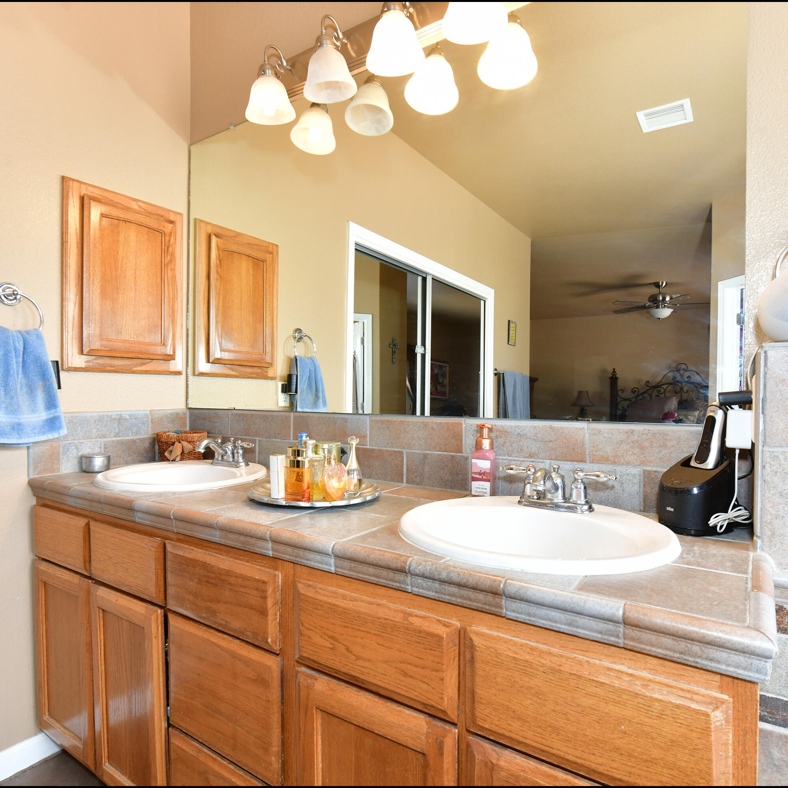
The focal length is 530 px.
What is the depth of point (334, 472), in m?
1.199
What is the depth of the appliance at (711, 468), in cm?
103.0
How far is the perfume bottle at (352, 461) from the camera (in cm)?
128.0
